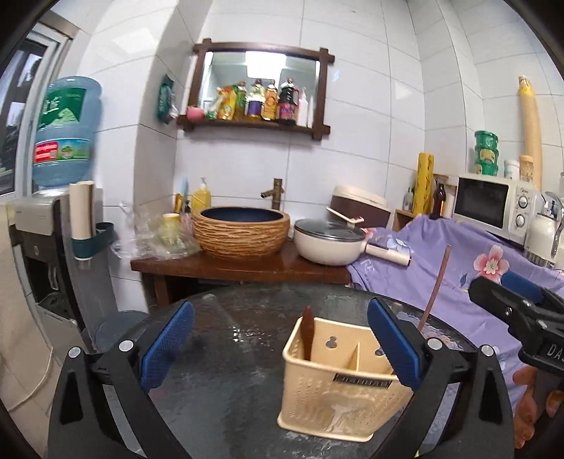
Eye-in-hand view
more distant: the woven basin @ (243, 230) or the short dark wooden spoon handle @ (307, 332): the woven basin
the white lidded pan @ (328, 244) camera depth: 0.722 m
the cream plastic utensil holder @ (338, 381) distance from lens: 0.156 m
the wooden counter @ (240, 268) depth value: 0.694 m
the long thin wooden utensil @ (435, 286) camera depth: 0.199 m
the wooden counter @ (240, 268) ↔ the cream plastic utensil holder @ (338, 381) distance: 0.570 m
